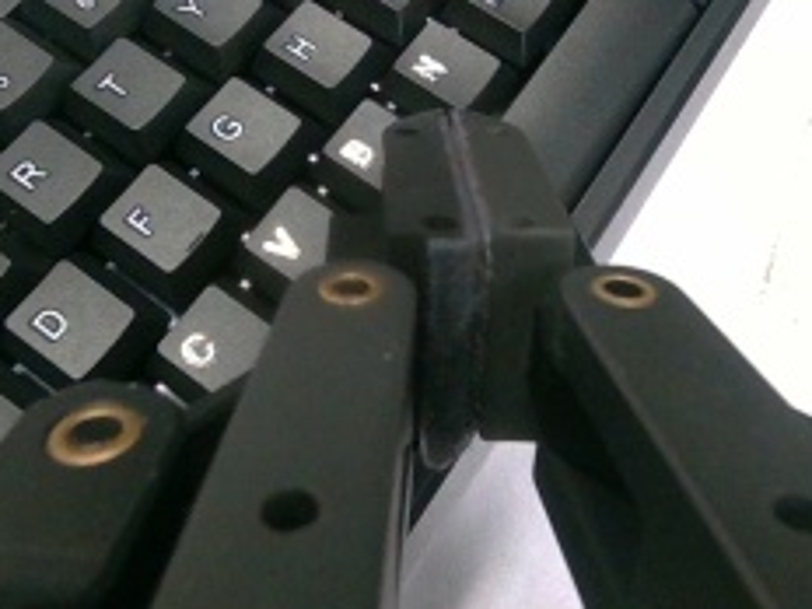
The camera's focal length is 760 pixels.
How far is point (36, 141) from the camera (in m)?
0.114
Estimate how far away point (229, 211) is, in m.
0.113
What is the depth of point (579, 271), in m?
0.081
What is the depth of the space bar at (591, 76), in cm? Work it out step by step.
Actual span ≈ 1.7 cm
Edges: (551, 50), (636, 106)
Span in pixels = √((636 - 551)² + (106 - 50)²) = 102 px
Distance = focal length · actual span / span in pixels = 760 · 1.7 / 102 = 12.7 cm
